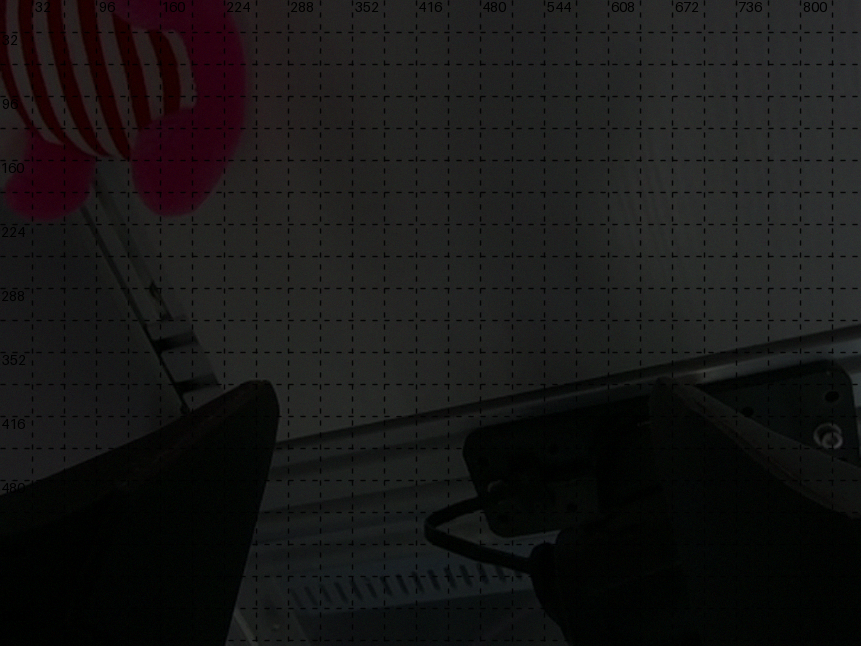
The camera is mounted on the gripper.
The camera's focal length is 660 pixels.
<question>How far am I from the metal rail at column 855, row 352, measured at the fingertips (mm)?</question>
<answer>260 mm</answer>
